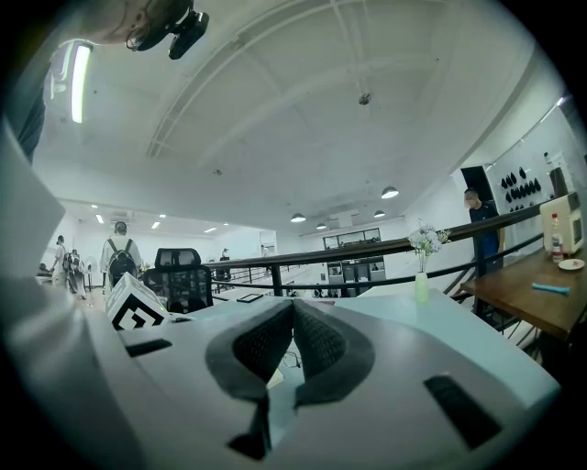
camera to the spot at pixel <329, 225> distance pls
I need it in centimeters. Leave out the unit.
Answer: 655
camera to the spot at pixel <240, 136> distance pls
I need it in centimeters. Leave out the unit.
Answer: 240
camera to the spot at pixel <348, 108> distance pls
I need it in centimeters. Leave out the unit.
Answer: 198
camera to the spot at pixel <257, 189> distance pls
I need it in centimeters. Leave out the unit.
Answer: 423
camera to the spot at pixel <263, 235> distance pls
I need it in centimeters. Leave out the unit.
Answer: 633
